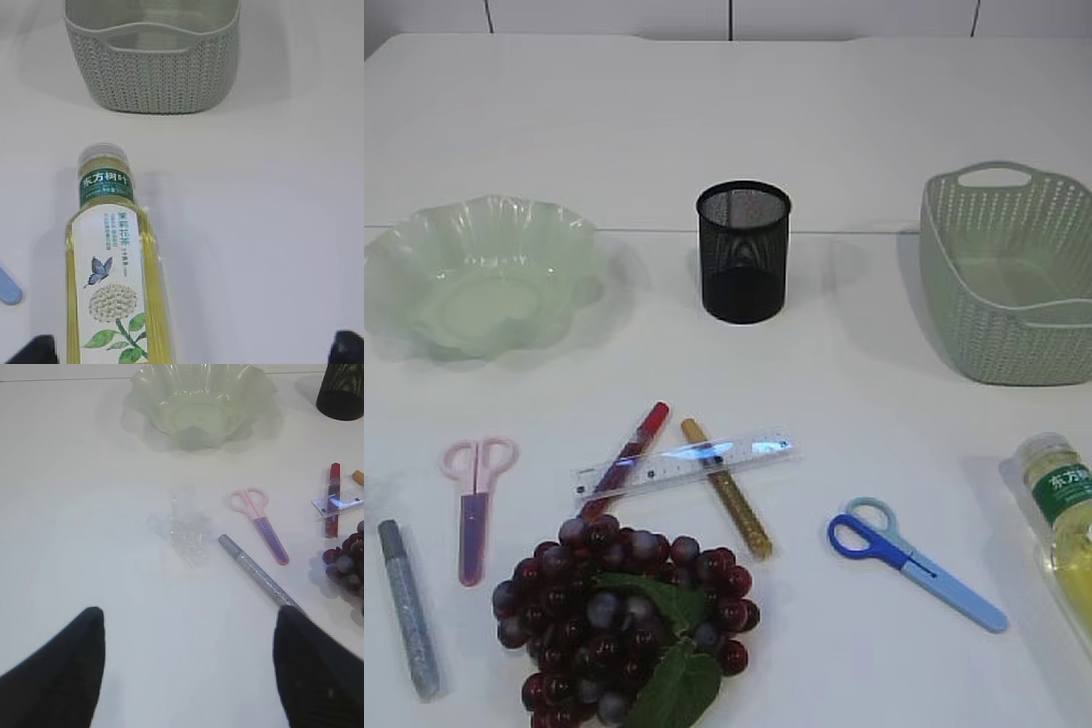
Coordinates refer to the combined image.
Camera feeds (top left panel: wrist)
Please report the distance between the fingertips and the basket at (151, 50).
The basket at (151, 50) is 36.5 centimeters away.
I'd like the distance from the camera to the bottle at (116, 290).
Looks like 31.5 centimeters.
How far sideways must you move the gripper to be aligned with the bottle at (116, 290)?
Around 4.2 centimeters to the left.
